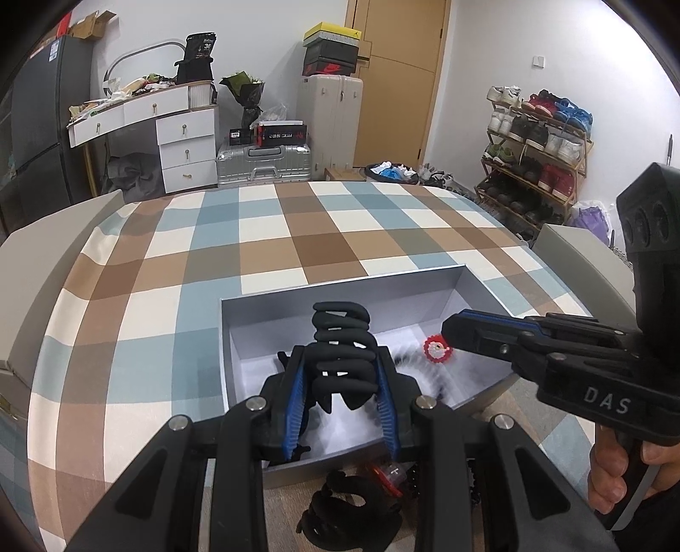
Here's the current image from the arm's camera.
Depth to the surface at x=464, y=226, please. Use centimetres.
~40.0 cm
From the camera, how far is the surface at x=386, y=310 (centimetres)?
~19.4 cm
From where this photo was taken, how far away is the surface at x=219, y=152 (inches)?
~41.2 in
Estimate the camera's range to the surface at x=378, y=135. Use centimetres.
~185.0 cm
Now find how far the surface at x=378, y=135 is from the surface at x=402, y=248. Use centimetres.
~196.7 cm
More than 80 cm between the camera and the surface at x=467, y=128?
yes
